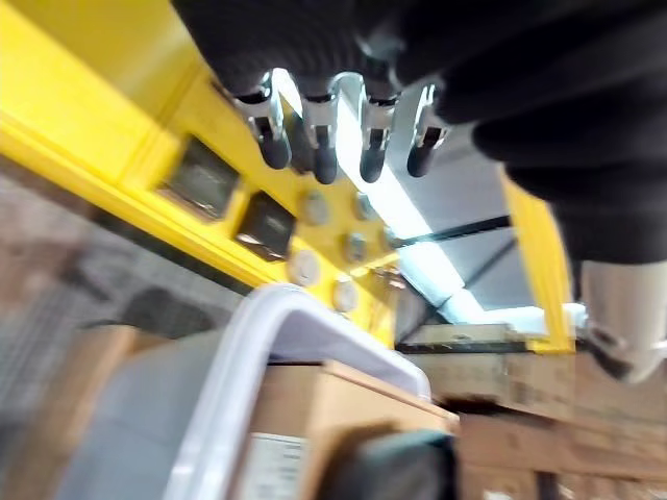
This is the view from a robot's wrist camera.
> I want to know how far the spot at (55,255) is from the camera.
53.2 cm.
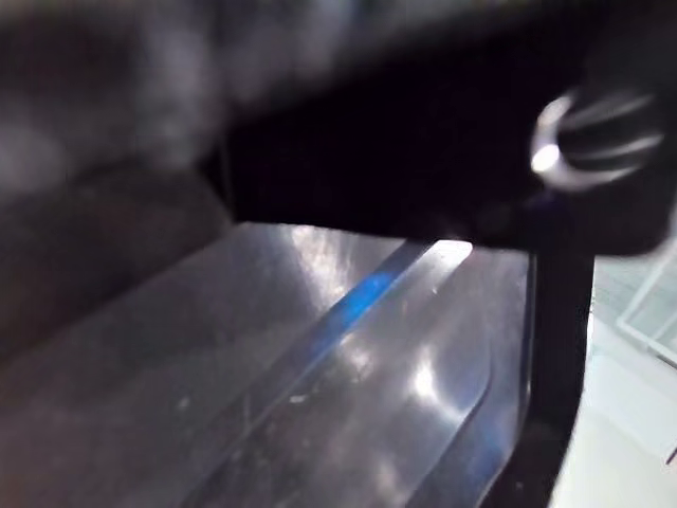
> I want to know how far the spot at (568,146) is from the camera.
6.0 cm.
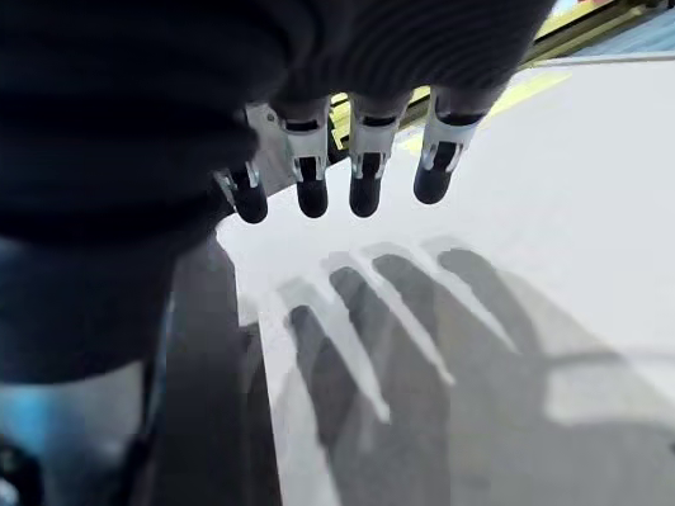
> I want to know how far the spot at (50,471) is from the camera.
6.9 cm.
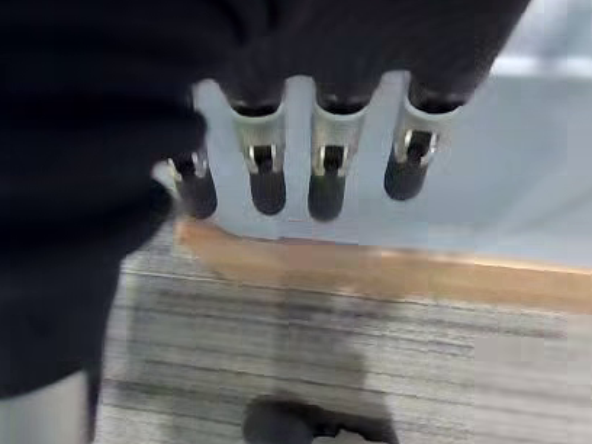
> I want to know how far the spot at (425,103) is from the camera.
11.9 cm.
